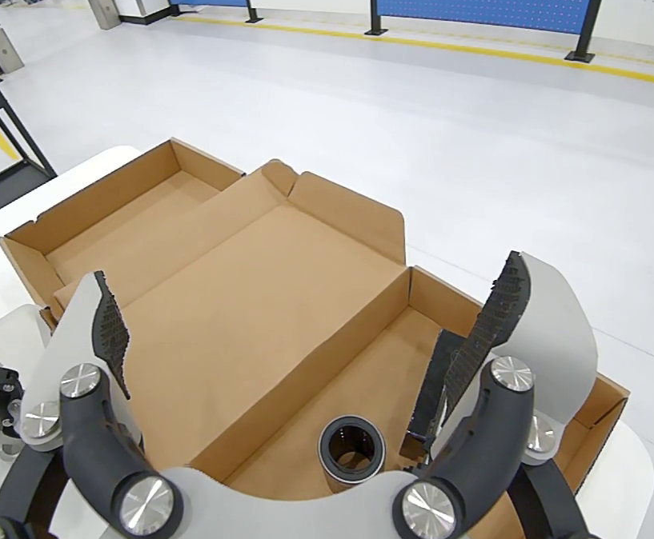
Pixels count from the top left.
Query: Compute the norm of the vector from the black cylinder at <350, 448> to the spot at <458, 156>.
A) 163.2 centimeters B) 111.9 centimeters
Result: A
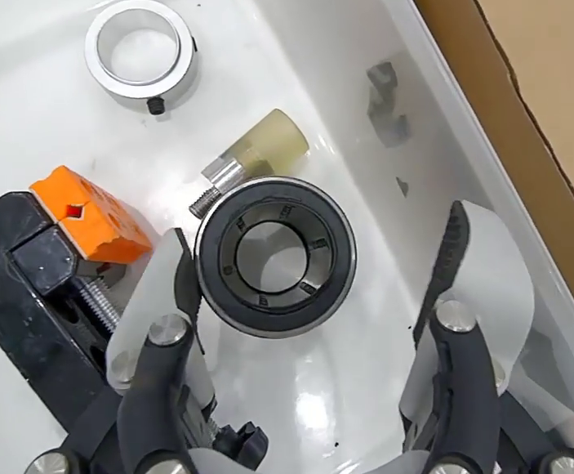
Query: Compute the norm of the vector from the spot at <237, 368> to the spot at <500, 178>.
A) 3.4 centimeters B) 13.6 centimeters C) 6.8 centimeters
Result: B
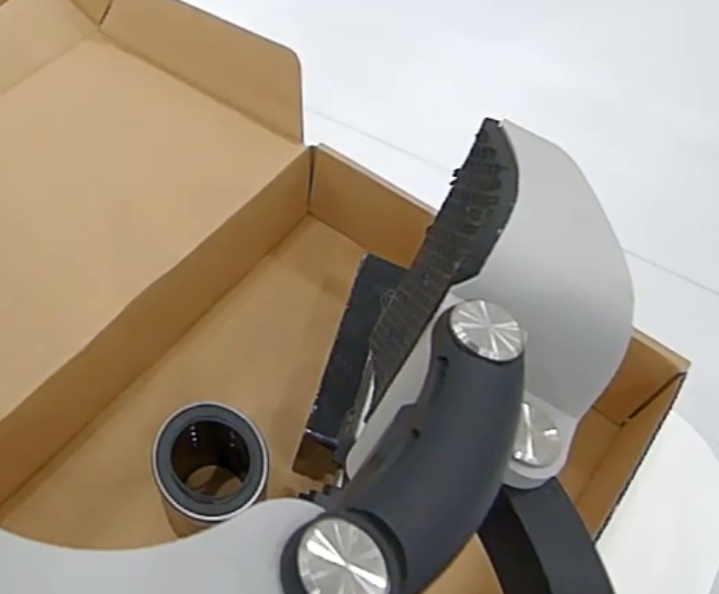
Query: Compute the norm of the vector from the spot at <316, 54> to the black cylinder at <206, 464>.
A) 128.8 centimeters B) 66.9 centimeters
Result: A
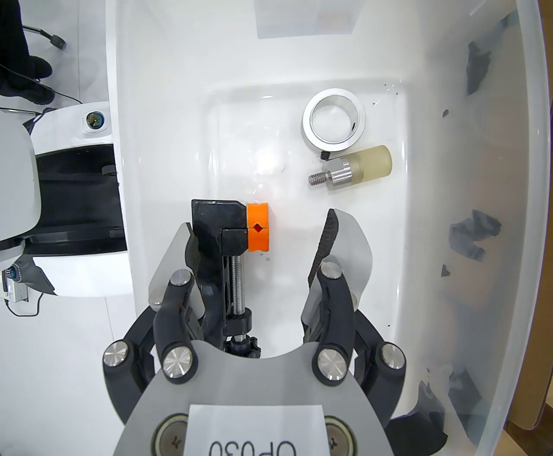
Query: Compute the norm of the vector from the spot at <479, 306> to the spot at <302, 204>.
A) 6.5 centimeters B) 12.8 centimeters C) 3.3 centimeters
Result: B
